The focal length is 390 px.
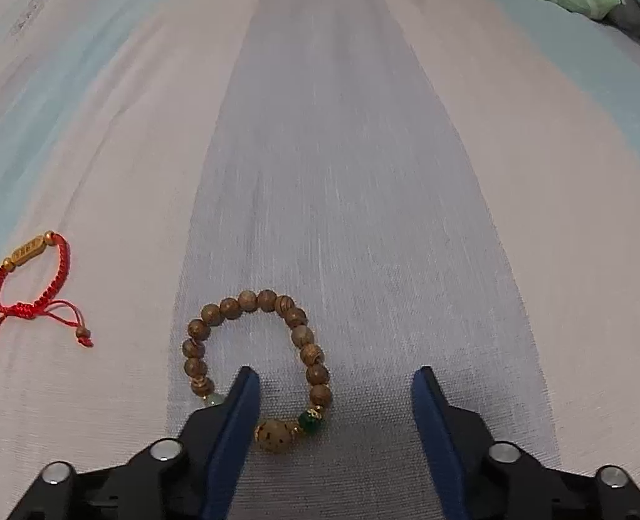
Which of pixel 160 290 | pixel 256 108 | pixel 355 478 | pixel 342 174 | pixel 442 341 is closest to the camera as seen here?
pixel 355 478

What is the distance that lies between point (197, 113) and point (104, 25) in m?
0.33

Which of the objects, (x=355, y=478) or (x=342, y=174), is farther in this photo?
(x=342, y=174)

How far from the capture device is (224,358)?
144mm

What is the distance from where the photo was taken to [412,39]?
0.28 metres

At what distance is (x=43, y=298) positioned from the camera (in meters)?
0.16

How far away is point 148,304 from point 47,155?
0.19 metres

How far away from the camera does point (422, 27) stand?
0.980ft

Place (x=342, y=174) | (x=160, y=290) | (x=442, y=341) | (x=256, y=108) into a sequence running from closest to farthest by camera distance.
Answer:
(x=442, y=341) → (x=160, y=290) → (x=342, y=174) → (x=256, y=108)

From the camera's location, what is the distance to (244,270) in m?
0.17

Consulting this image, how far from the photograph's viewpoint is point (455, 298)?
0.15m

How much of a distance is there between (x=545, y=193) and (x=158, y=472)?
21.0 cm

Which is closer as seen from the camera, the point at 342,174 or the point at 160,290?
the point at 160,290

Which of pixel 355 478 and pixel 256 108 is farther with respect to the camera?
pixel 256 108

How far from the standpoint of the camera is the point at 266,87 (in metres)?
0.25

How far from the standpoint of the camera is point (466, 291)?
6.06 inches

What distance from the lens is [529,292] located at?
15.2 centimetres

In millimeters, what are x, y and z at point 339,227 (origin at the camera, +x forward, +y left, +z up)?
(176, -9, 15)

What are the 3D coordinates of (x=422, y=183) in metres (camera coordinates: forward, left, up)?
(0.189, -0.052, 0.039)

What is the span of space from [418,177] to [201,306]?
0.12 meters

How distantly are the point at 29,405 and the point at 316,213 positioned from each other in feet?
0.56

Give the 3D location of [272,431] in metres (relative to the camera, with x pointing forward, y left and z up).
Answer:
(0.127, 0.017, -0.060)

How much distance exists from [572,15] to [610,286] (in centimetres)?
44.5
